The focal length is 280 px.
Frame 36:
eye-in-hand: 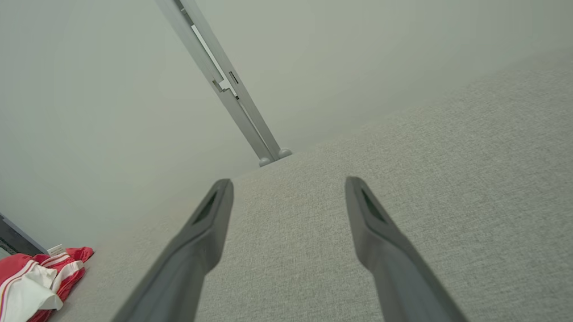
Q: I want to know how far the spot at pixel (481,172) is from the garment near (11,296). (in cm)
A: Somewhere around 65.3 cm.
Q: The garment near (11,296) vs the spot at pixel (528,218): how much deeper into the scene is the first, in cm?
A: The garment near (11,296) is farther by 19.6 cm.
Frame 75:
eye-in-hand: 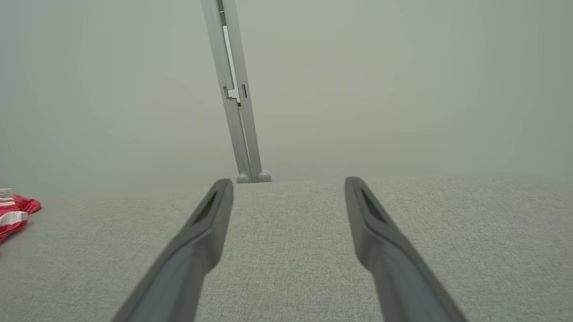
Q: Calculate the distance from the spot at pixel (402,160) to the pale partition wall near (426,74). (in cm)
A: 23.4 cm or so.
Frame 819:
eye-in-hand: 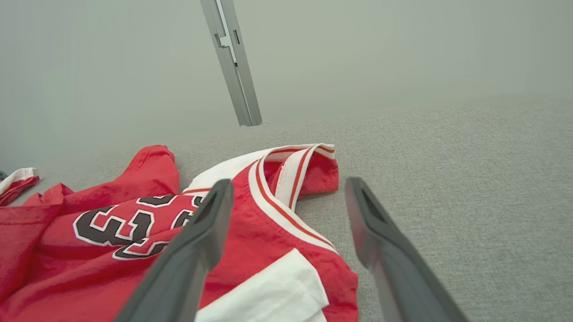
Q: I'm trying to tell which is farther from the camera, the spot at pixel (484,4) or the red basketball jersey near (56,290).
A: I think the spot at pixel (484,4).
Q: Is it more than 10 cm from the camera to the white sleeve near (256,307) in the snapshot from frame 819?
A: Yes
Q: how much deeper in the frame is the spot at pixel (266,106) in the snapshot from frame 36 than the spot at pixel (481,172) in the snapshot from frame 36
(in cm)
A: I'd say 51.9 cm.
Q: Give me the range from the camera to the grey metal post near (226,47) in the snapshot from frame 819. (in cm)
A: That's 74.6 cm.
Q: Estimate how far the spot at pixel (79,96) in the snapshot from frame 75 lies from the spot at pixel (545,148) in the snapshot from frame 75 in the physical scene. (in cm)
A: That's roughly 132.0 cm.
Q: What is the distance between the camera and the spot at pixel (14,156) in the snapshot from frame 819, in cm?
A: The spot at pixel (14,156) in the snapshot from frame 819 sits about 97.0 cm away.
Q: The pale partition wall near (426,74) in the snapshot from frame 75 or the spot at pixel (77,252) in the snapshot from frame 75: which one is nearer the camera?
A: The spot at pixel (77,252) in the snapshot from frame 75 is the nearer one.
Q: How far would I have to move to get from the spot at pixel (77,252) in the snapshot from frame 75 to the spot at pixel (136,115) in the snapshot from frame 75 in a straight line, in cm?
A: About 54.1 cm apart.
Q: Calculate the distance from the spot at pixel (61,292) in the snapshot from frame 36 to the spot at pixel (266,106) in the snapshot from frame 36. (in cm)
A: Just about 59.1 cm.
